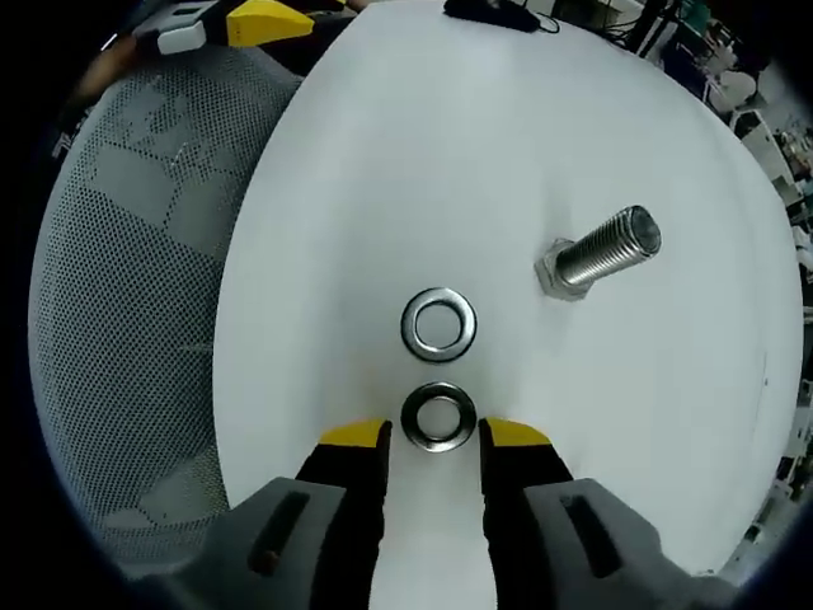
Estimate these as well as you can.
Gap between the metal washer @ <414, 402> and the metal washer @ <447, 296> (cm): 1
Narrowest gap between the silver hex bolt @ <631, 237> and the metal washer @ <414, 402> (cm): 6
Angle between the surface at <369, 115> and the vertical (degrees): 90
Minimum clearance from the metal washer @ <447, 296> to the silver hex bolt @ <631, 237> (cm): 4
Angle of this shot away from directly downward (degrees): 9
